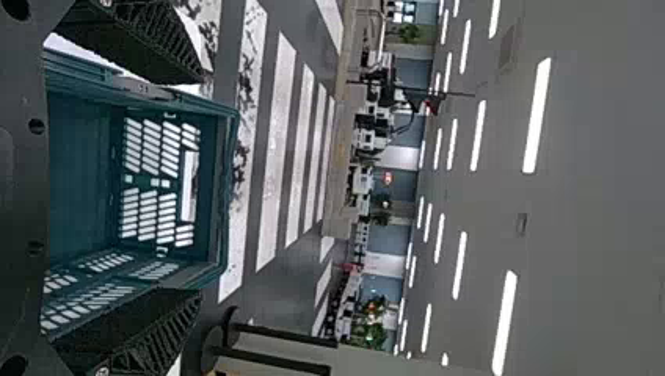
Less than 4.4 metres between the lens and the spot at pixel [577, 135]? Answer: yes
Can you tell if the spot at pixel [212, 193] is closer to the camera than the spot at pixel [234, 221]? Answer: yes
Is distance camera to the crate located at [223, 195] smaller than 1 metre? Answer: yes
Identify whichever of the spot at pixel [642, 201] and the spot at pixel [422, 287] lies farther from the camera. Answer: the spot at pixel [422, 287]
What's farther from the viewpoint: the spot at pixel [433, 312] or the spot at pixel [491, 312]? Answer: the spot at pixel [433, 312]
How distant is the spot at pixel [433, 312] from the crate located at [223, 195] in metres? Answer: 8.65 metres
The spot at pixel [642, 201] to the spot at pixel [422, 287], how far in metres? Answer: 8.46 metres
